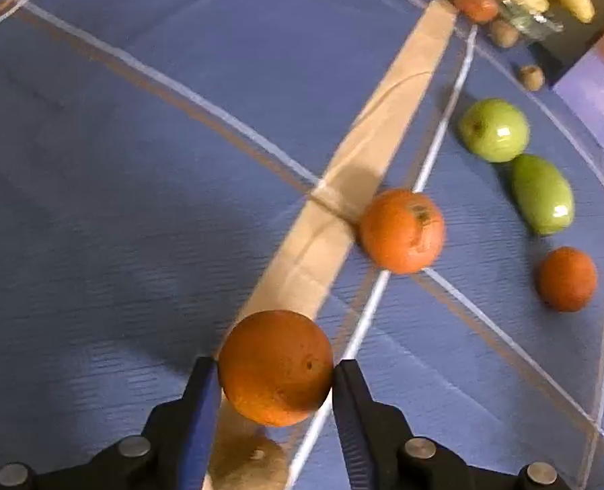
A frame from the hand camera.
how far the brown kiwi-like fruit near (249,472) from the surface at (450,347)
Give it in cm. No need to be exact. 11 centimetres.
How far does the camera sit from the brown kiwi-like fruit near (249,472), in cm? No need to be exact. 11 centimetres.
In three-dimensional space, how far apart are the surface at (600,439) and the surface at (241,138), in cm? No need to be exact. 30 centimetres.
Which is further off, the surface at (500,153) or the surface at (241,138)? The surface at (500,153).
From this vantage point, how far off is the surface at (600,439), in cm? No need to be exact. 21 centimetres.
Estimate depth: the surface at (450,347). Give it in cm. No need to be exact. 18 centimetres.
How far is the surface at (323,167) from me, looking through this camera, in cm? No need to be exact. 19 centimetres.
